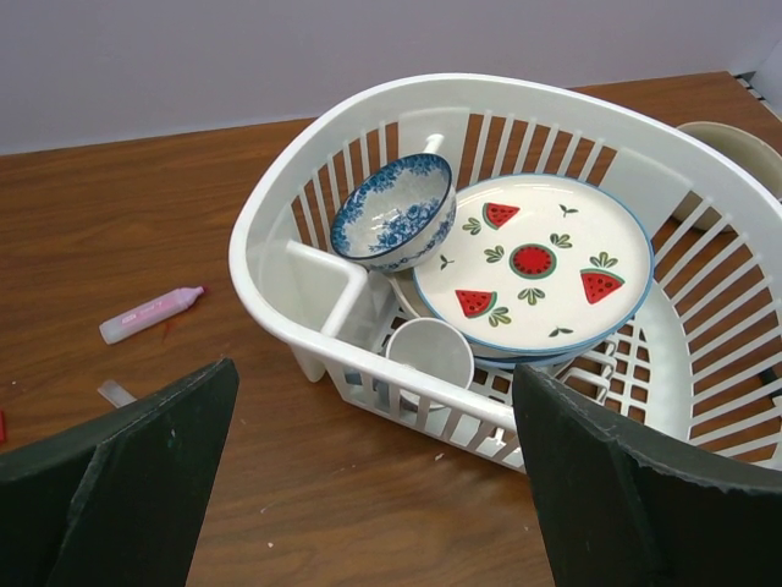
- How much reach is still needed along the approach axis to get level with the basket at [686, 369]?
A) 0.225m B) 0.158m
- B
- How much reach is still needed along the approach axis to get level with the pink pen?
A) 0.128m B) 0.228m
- B
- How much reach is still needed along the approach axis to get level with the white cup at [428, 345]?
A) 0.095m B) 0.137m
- B
